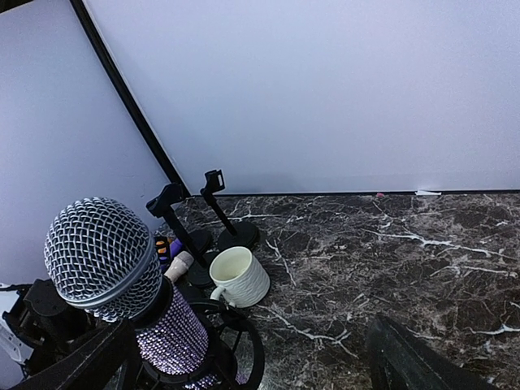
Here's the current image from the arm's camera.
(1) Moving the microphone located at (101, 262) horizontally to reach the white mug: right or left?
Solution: right
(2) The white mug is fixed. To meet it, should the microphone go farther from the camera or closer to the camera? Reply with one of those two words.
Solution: farther
